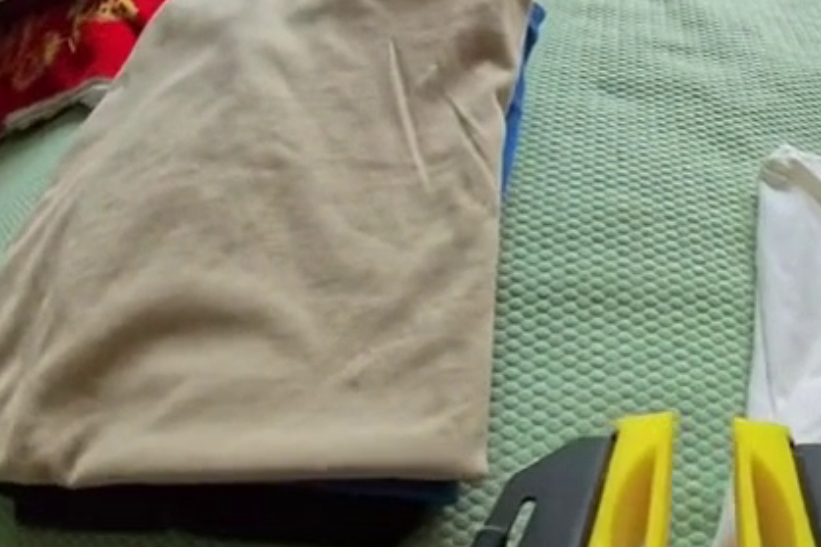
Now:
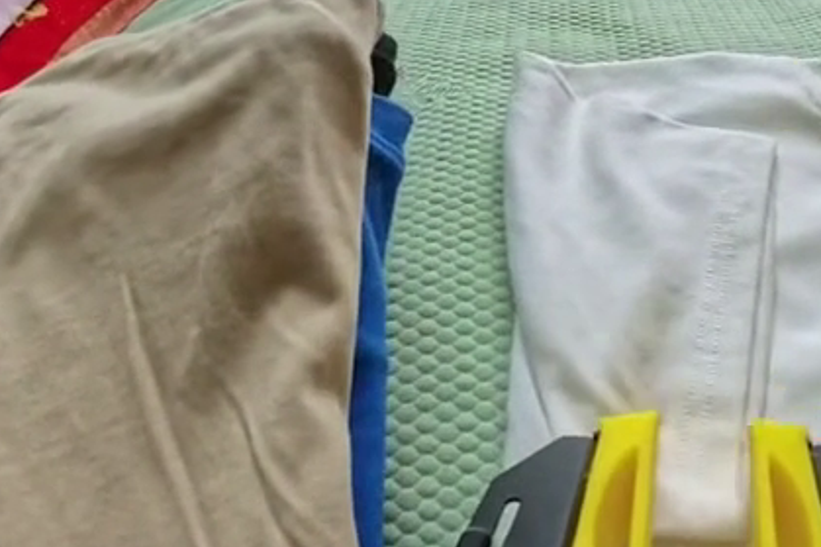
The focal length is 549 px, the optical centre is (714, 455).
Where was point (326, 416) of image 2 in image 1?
[498, 112]
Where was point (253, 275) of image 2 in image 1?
[469, 52]
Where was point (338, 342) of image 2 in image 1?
[508, 88]
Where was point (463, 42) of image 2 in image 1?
out of view
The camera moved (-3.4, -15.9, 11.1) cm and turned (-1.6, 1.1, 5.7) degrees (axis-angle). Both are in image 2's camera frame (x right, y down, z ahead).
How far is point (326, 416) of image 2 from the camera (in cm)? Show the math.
In image 1: (498, 112)
Lens distortion: too large to triangulate
Depth ≈ 11.9 cm
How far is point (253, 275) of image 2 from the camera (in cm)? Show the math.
In image 1: (469, 52)
Lens distortion: too large to triangulate
Depth ≈ 11.1 cm
